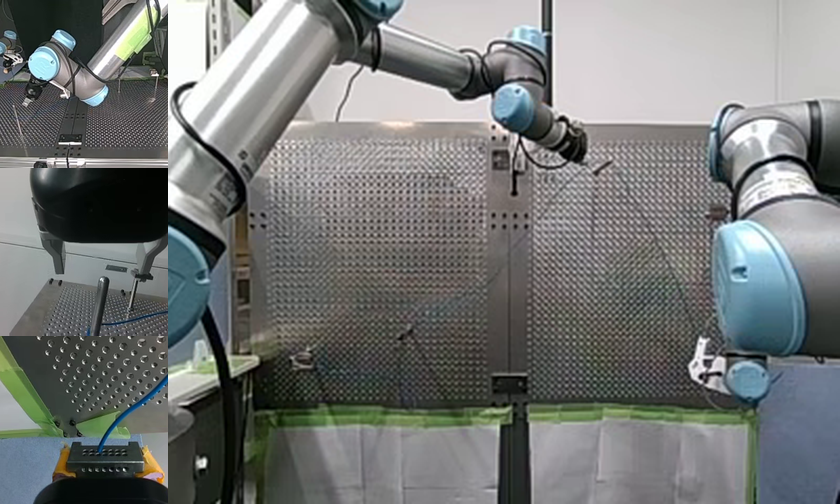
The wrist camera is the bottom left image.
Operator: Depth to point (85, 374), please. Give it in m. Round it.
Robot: About 0.28 m from the camera.
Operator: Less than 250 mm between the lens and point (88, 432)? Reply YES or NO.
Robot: NO.
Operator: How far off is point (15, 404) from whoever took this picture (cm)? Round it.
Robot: That's 36 cm.
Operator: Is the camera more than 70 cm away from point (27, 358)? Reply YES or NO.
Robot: NO.
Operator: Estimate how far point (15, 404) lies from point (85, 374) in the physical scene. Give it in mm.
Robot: approx 146 mm
